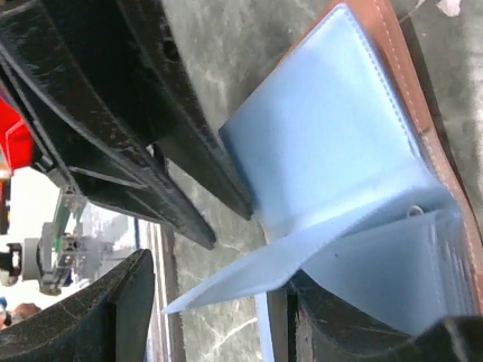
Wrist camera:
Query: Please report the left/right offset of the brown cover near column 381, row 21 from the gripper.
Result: That's 5.2 cm to the right.
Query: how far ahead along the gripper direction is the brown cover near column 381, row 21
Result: 5.0 cm in the pointing direction.
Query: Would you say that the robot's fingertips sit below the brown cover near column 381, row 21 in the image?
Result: Yes.
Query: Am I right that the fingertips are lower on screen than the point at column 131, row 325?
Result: No.
